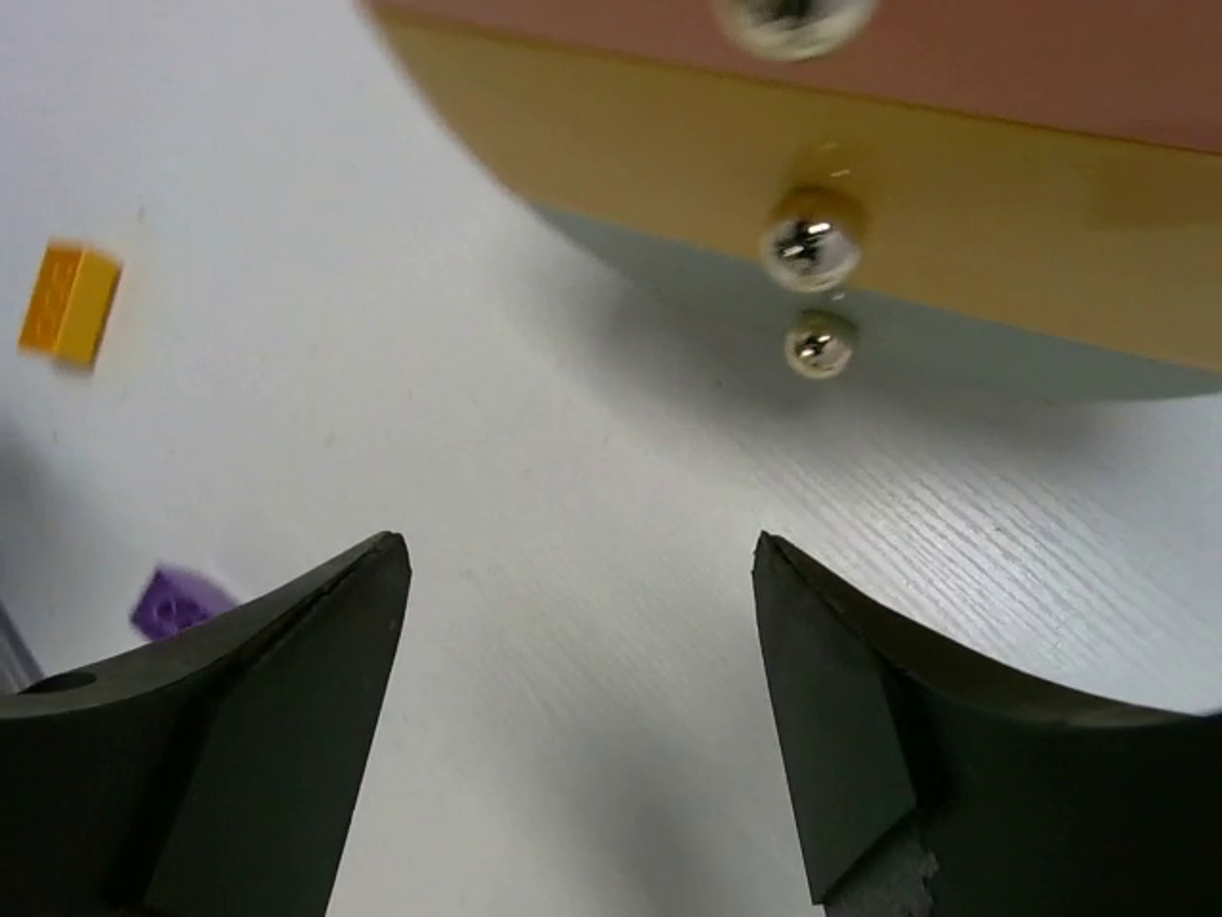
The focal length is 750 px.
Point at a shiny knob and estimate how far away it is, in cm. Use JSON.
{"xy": [821, 342], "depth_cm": 23.3}
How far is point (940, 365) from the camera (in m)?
0.239
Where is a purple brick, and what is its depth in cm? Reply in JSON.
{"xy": [180, 600], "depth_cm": 34.6}
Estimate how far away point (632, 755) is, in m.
0.294
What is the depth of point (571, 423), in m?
0.324
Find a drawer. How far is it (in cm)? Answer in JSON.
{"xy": [1110, 67], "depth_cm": 11.0}
